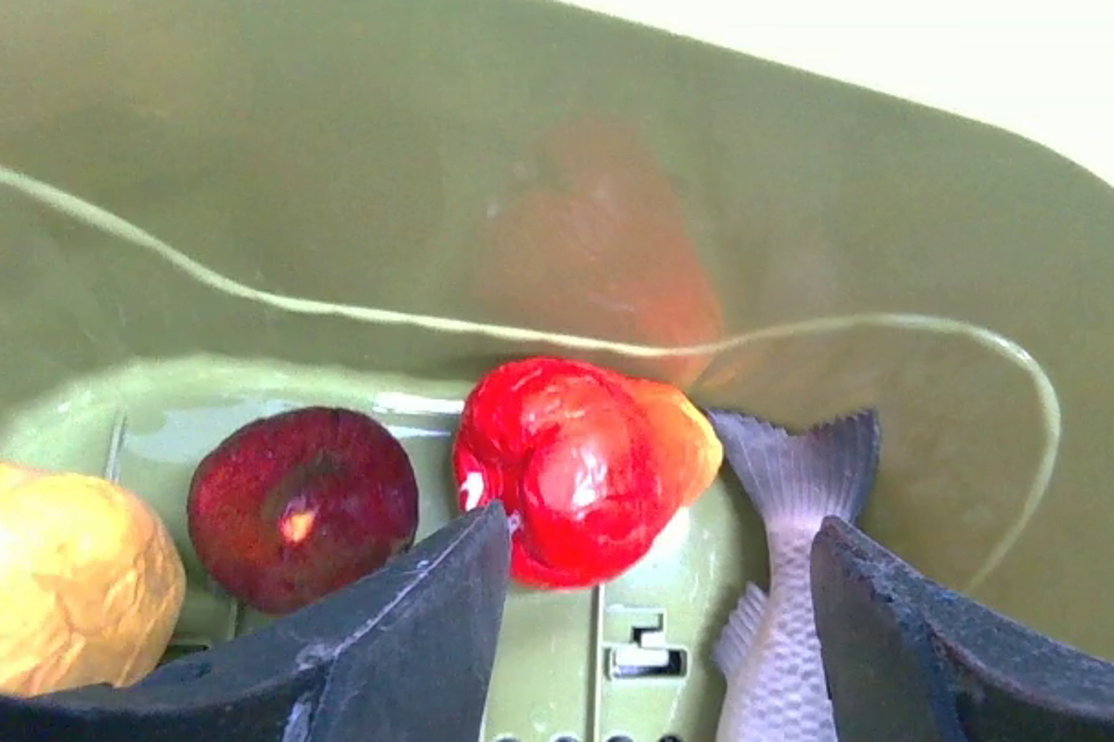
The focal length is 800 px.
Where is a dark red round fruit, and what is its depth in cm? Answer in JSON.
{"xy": [305, 501], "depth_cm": 16.0}
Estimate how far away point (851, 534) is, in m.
0.130
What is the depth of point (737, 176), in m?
0.142
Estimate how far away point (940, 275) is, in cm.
16.2
